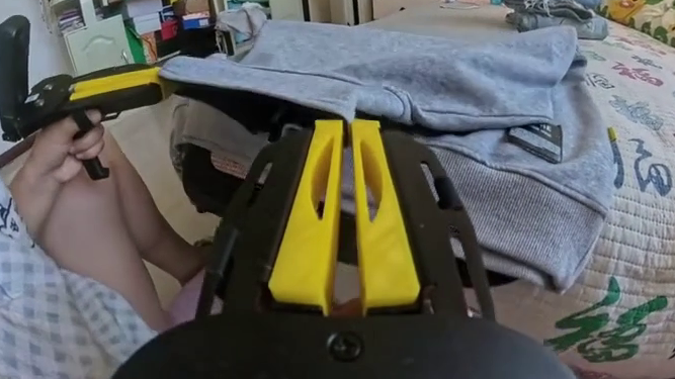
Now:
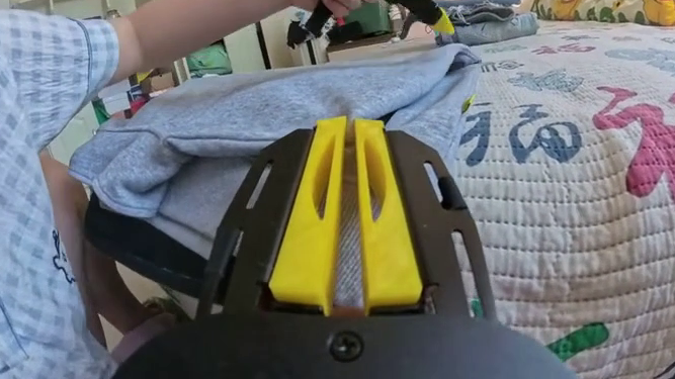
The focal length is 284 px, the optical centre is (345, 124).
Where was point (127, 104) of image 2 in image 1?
[158, 25]
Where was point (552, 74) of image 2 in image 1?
[640, 106]
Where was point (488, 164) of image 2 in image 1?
[625, 187]
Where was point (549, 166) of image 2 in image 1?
[655, 196]
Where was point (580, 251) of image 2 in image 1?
[663, 253]
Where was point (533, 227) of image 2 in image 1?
[645, 235]
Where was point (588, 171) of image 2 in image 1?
[673, 205]
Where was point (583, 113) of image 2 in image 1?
[670, 159]
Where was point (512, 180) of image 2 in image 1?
[637, 202]
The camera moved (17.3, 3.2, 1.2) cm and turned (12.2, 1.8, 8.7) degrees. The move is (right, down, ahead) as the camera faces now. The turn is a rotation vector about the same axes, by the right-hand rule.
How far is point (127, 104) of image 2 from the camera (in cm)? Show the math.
Same point in image 1: (158, 25)
Lens distortion: too large to triangulate
Estimated depth ≈ 198.2 cm
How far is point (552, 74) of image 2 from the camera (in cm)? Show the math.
Same point in image 1: (640, 106)
Lens distortion: too large to triangulate
Estimated depth ≈ 29.9 cm
